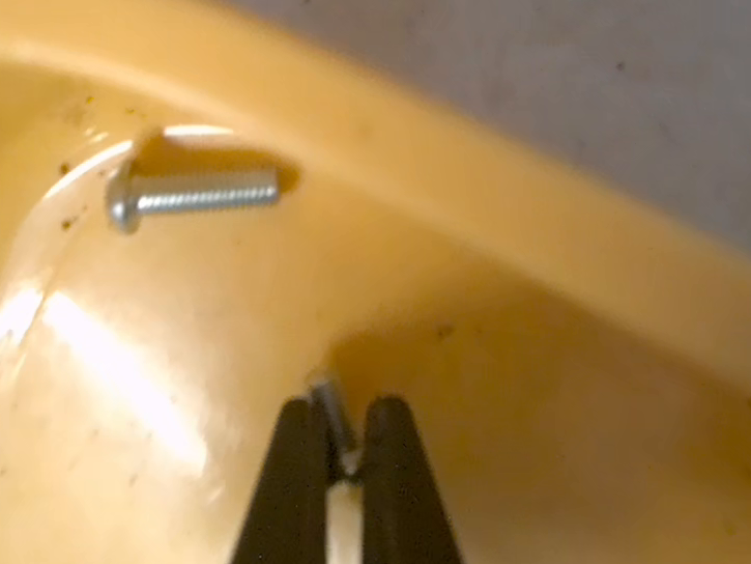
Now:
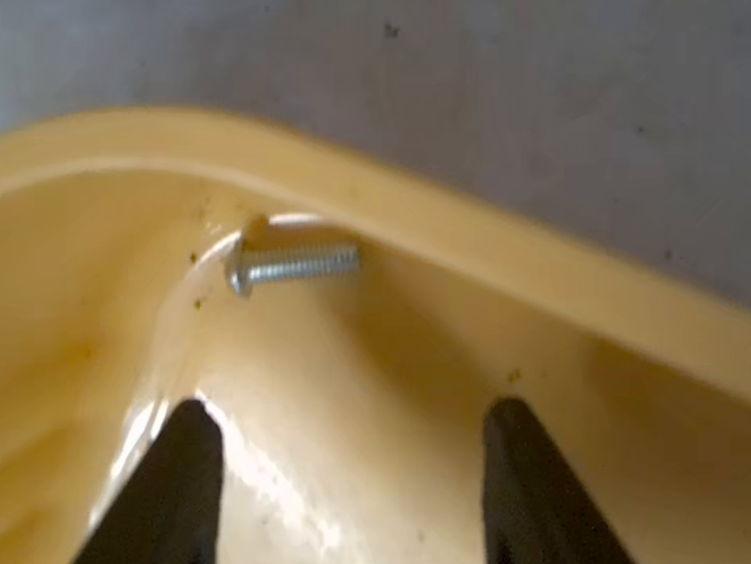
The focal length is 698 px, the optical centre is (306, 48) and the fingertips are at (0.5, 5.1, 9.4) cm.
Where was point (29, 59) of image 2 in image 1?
out of view
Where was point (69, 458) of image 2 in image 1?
out of view
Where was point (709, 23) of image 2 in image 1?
out of view
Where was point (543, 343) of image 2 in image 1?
[483, 300]
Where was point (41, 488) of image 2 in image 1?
out of view
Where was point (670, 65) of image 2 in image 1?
out of view
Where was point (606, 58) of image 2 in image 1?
out of view
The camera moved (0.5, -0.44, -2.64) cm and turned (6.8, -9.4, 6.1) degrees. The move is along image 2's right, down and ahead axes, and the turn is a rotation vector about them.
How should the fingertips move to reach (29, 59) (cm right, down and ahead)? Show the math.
Same point in image 1: out of view, so can't triangulate
Estimated depth ≈ 14.1 cm
Right of the camera = (x − centre x) × depth / focal length = (29 − 306) × 14.1 / 698 = -5.6 cm
Down from the camera = (y − centre y) × depth / focal length = (59 − 48) × 14.1 / 698 = 0.2 cm
From the fingertips = (right, down, depth) − fingertips = (-5.6, 0.2, 14.1) − (0.5, 5.1, 9.4) = (-6.1, -4.9, 4.7) cm
Would closing now pinch that exact spot? no
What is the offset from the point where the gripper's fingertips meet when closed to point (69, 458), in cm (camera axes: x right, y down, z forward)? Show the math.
Same point in image 1: out of view, so can't triangulate
Estimated depth ≈ 12.2 cm
Right of the camera ≈ -4.2 cm
Down from the camera ≈ 6.7 cm
From the fingertips = (right, down, depth) − fingertips = (-4.2, 6.7, 12.2) − (0.5, 5.1, 9.4) = (-4.7, 1.6, 2.8) cm
Would closing now pinch that exact spot? no
